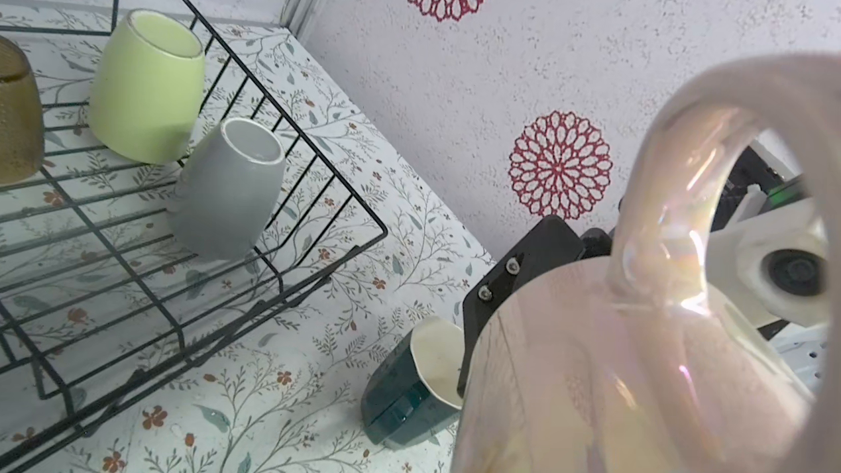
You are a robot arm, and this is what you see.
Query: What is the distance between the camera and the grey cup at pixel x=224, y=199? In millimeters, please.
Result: 370 mm.
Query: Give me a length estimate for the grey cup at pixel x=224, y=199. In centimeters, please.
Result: 12.0 cm.
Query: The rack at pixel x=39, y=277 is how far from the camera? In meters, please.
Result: 0.334 m.
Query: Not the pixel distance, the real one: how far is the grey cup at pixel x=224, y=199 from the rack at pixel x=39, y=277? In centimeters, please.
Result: 14.0 cm.
